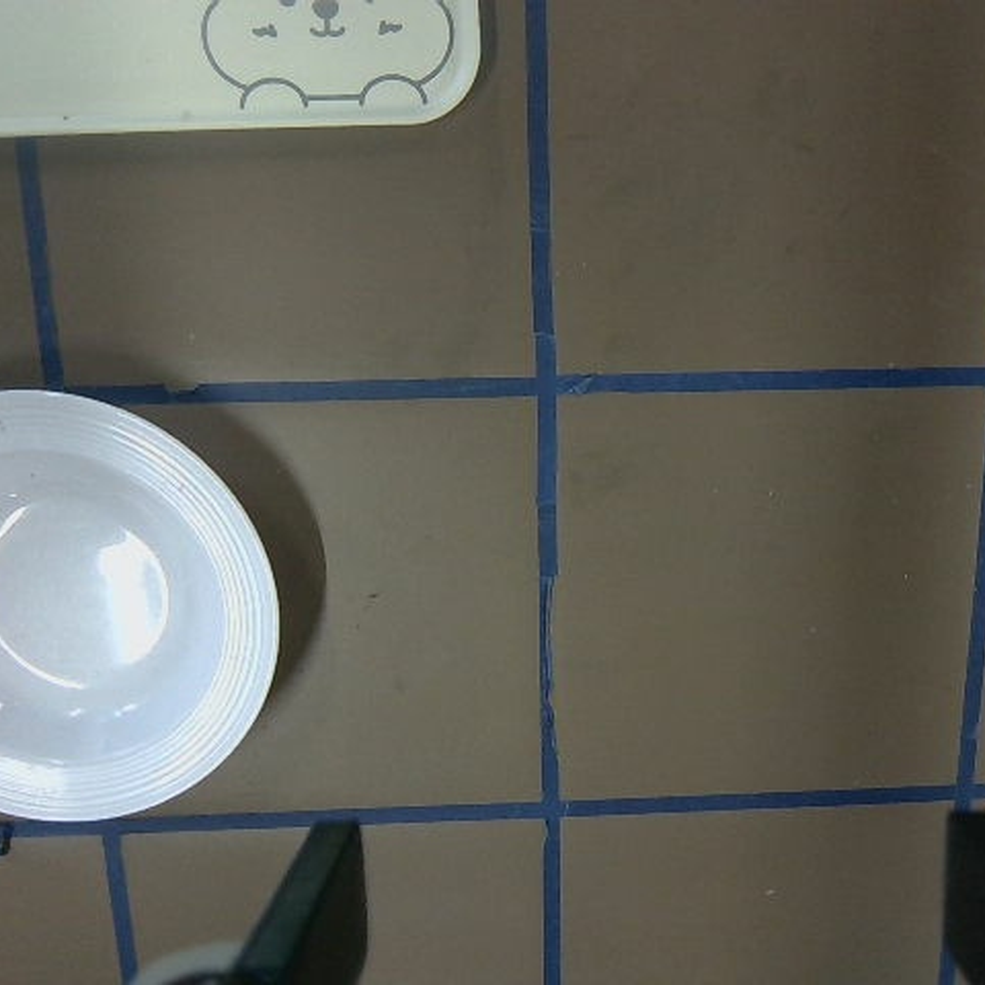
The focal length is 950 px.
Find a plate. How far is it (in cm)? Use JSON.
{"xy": [222, 618], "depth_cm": 48.0}
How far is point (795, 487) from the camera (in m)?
0.507
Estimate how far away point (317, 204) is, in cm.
46.5
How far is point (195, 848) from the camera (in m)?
0.535
